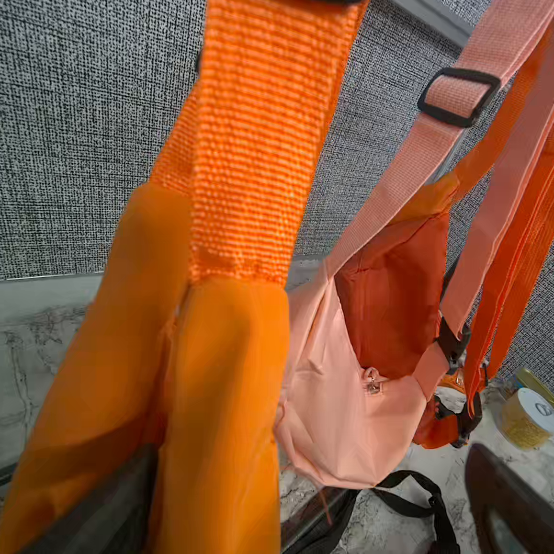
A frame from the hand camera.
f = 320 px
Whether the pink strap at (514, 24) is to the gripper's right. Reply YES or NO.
YES
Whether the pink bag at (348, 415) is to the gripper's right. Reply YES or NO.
YES
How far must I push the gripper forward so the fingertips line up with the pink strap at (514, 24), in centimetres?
Estimated 16.0 cm.
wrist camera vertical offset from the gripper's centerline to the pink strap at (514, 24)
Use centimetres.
12.6 cm up in the tool frame.
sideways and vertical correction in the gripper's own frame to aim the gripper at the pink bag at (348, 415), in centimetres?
It's 4.2 cm right and 17.0 cm down in the gripper's frame.
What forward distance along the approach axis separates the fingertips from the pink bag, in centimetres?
Approx. 16.2 cm.
